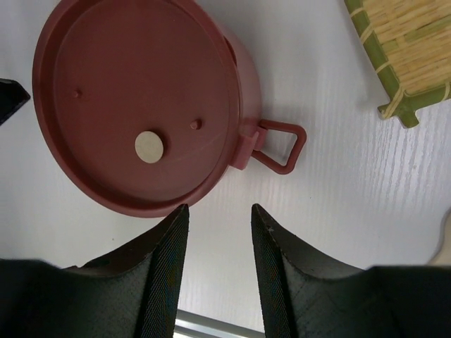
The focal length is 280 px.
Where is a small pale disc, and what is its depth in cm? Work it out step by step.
Pixel: (149, 148)
Opposite edges: (137, 136), (160, 158)
Size in pixels = sqrt((160 - 137)^2 + (158 - 136)^2) = 32 px
True size ≈ 2.1 cm
Depth = focal length * true size / size in pixels = 280 * 2.1 / 32 = 18.4 cm
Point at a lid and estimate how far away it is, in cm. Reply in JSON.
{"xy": [135, 75], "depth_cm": 17.0}
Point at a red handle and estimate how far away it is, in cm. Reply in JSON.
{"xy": [268, 124], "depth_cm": 21.0}
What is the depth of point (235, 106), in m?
0.152
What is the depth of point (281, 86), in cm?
20.5
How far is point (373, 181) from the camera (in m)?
0.202
